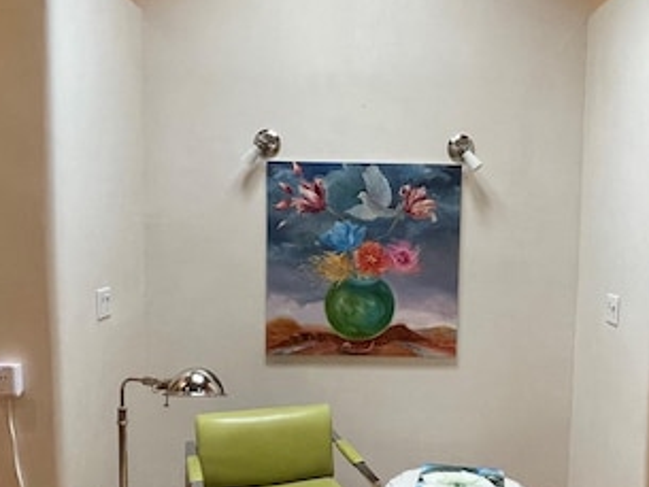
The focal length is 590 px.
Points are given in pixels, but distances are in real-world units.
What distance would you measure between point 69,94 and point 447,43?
5.87 ft

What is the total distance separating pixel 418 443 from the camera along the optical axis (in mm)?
3046

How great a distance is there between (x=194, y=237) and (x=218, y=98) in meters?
0.72

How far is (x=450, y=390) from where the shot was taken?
9.94ft

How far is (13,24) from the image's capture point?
2324 millimetres

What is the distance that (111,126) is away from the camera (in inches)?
111

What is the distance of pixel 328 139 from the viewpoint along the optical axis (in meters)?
3.07

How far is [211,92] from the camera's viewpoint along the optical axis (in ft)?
10.3

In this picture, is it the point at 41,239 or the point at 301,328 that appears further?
the point at 301,328

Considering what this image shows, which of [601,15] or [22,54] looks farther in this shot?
[601,15]

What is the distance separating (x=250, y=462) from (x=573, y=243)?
1.94m

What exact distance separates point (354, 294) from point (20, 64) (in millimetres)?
1722

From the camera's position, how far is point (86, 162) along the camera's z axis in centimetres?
257

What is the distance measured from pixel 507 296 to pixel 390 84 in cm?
125

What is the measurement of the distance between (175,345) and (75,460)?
2.67 feet

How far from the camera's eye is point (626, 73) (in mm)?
2496

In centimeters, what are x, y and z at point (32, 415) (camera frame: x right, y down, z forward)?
(-111, 68, 235)

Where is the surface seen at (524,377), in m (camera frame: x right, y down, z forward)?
(1.07, 0.72, 3.00)

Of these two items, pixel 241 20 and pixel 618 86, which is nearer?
pixel 618 86

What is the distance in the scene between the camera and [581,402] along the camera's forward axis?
285 cm

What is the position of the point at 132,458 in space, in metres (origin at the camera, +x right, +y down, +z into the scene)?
(-0.99, 1.14, 3.12)
